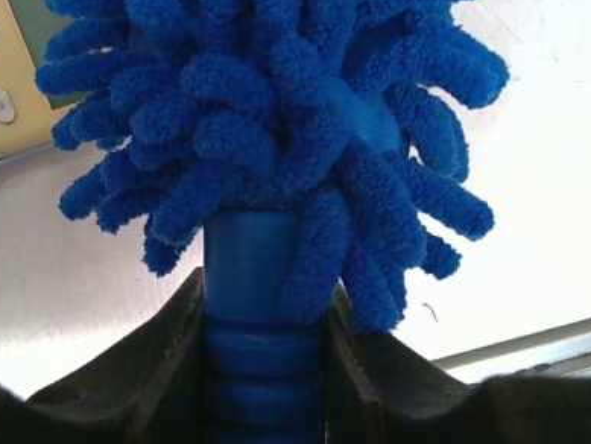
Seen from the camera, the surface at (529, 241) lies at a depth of 272 millimeters.
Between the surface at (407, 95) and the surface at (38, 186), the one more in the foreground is the surface at (407, 95).
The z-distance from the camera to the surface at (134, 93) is 101 millimeters.
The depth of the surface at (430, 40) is 105 millimeters.
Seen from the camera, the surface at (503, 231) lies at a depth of 268 millimeters.
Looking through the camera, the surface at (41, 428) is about 41 millimeters away.
